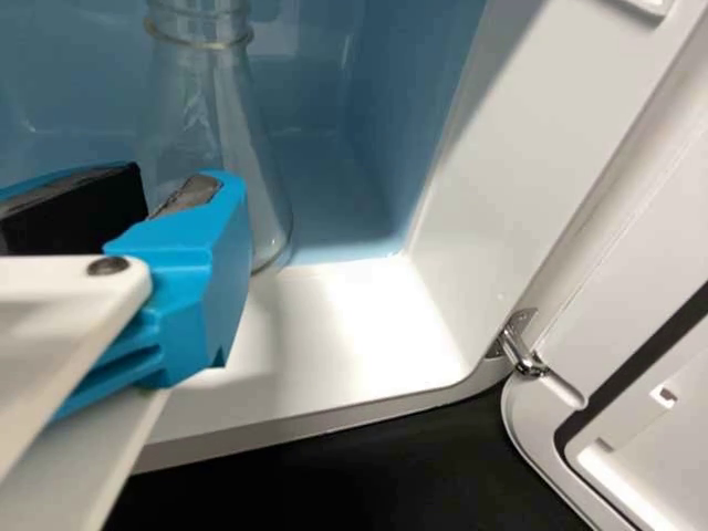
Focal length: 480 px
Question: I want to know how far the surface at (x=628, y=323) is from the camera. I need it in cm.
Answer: 16.0

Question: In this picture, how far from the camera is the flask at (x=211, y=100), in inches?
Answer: 7.2

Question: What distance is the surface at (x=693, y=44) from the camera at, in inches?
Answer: 4.7

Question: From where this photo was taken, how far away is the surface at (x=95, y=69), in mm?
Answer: 264

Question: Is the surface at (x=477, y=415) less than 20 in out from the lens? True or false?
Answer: true

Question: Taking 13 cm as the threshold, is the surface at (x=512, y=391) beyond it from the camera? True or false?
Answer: true

